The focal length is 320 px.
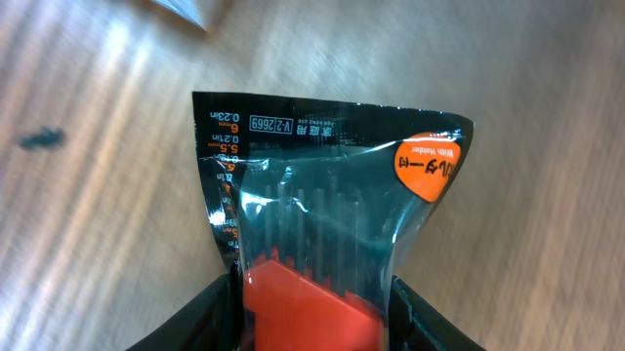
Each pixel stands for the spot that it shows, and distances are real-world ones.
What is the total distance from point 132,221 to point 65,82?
47 millimetres

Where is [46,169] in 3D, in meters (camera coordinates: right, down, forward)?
(-0.080, -0.002, 0.095)

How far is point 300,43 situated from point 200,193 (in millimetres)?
58

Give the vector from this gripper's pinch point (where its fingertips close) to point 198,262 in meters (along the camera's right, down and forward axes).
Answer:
(-0.034, -0.007, 0.004)

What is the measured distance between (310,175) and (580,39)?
0.112 metres

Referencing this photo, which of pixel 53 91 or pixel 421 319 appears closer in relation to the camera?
pixel 421 319

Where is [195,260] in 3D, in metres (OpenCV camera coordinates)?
(-0.035, 0.027, 0.099)

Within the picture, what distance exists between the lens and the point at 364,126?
8.3 cm

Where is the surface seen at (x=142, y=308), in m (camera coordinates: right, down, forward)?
(-0.052, 0.041, 0.097)

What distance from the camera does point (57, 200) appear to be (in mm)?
95

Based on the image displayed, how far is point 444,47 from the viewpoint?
0.351 ft

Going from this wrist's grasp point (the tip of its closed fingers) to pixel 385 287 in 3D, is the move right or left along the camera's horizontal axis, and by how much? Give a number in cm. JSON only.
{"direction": "right", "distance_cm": 1.9}

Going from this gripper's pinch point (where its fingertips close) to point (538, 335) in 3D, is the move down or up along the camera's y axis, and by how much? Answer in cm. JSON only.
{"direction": "down", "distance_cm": 2.1}

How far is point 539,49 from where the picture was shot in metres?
0.110

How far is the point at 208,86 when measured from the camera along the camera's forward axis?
100 millimetres

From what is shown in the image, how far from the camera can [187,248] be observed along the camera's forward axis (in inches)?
3.87

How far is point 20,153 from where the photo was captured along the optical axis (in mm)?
95

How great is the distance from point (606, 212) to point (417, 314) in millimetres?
94

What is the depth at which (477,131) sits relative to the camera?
10.7 cm

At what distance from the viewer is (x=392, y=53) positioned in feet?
0.345

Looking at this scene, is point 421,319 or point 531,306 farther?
point 531,306

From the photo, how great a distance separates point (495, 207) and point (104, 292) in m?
0.129

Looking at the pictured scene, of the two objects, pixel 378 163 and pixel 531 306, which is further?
pixel 531 306

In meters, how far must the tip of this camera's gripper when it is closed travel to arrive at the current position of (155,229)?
0.051
